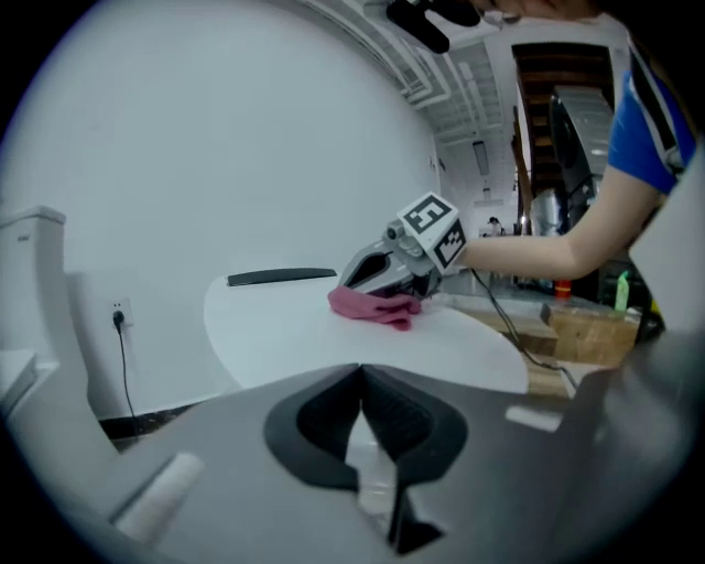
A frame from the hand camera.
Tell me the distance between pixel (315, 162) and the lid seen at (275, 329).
approximately 0.805 m
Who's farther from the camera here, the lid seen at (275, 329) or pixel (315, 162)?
pixel (315, 162)
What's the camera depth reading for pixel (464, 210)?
approximately 3.128 m
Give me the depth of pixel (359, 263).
approximately 0.242 m
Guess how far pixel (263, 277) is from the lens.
approximately 0.363 m
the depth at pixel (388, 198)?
approximately 1.107 m
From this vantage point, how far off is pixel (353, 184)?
approximately 0.858 m
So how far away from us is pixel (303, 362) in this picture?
approximately 0.132 m
